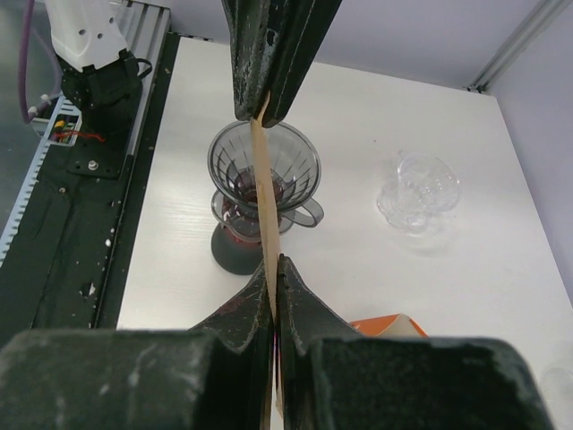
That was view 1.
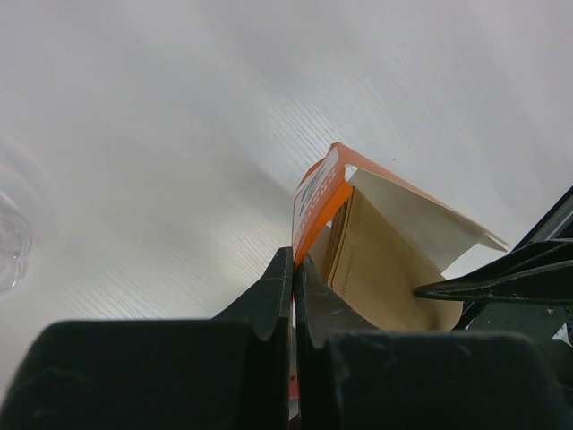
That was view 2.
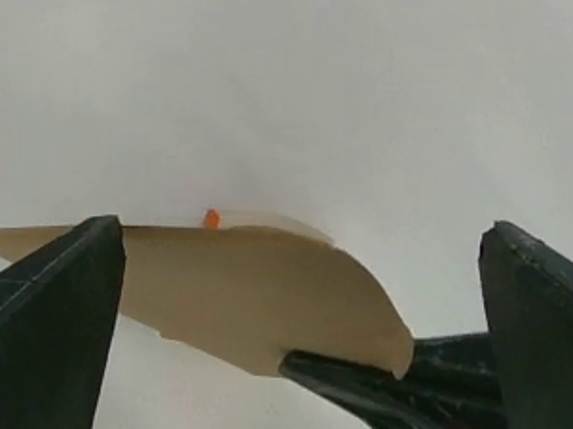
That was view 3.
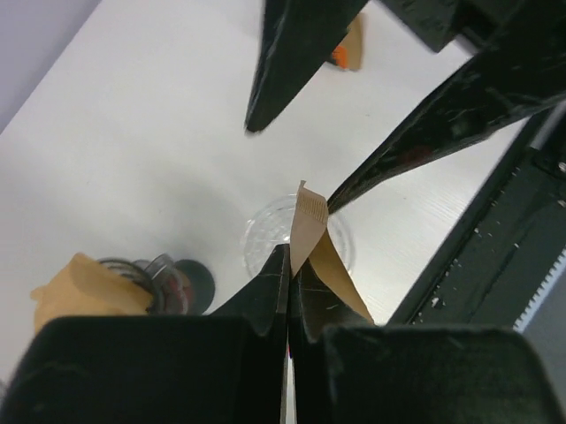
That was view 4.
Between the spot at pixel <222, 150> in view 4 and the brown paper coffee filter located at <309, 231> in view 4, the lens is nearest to the brown paper coffee filter located at <309, 231> in view 4.
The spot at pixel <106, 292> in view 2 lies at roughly 33 cm from the camera.
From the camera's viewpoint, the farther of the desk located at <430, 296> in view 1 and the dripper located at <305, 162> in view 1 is the desk.
